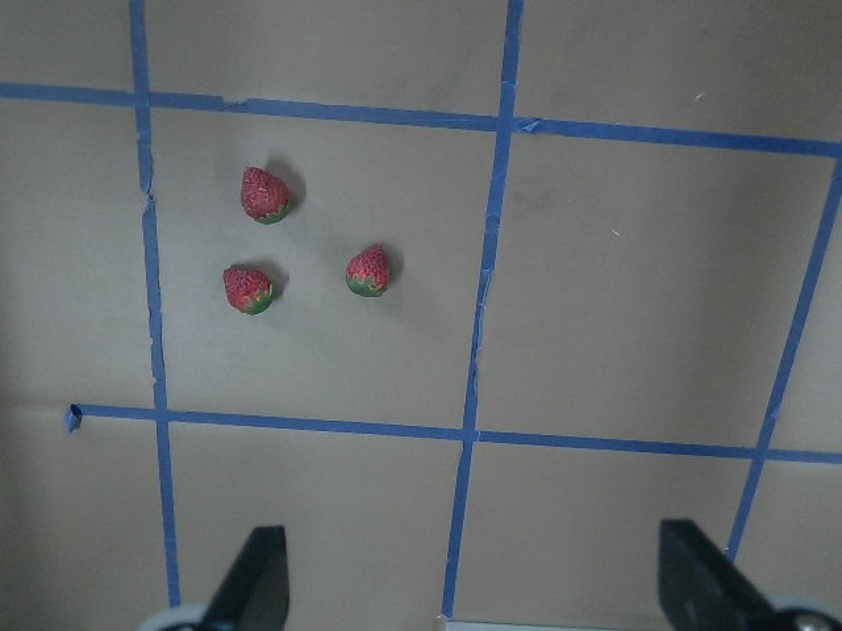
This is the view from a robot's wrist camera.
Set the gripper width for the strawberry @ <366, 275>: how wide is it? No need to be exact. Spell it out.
three centimetres
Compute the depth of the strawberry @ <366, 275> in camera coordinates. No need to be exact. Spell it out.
forty-one centimetres
